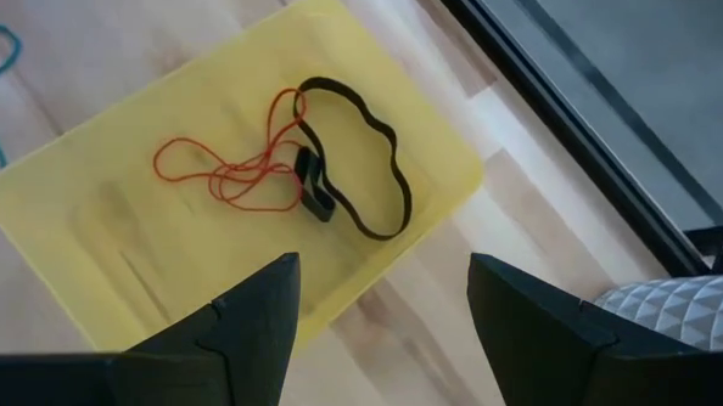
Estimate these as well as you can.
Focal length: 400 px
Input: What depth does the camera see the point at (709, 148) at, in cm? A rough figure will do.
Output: 153
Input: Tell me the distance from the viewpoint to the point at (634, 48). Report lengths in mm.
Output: 1599
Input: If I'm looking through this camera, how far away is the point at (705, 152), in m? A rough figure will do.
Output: 1.52
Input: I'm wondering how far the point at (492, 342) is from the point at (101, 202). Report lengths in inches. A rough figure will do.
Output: 12
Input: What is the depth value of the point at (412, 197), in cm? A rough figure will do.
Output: 33
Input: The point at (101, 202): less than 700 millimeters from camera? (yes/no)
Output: yes
